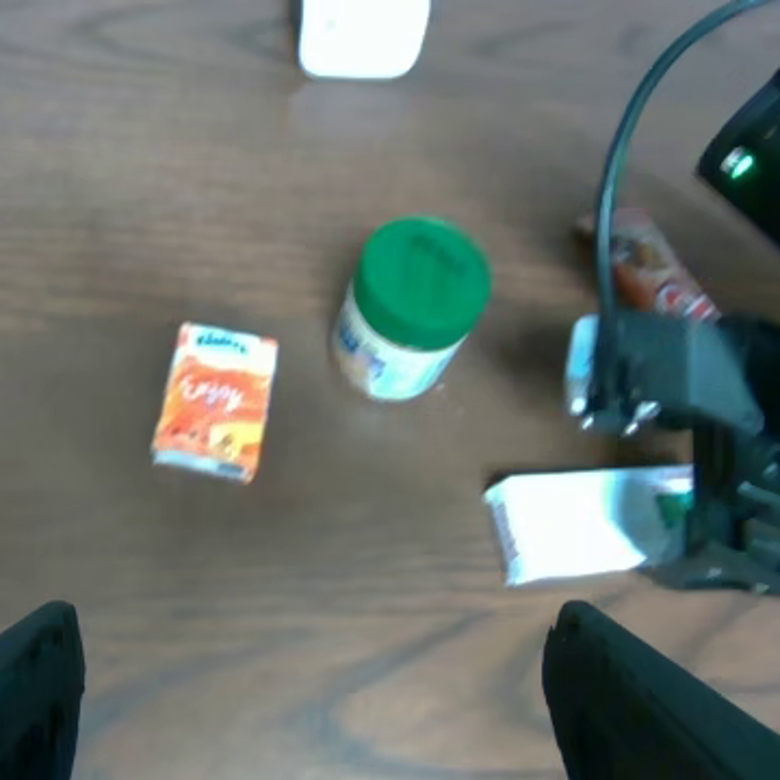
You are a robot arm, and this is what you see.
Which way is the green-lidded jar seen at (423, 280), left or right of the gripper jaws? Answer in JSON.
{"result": "right"}
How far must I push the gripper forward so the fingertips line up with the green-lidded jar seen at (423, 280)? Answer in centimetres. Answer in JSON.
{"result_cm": 26.0}
